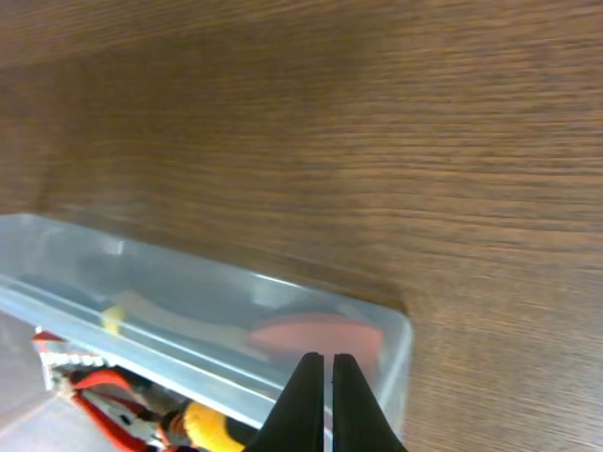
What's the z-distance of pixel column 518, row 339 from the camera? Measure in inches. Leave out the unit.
6.4
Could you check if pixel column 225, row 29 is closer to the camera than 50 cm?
yes
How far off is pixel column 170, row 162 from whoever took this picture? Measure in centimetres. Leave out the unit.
23.5
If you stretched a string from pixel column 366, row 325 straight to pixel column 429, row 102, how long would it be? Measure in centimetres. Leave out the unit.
10.2
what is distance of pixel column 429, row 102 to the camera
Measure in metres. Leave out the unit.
0.159
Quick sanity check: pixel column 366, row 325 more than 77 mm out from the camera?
yes
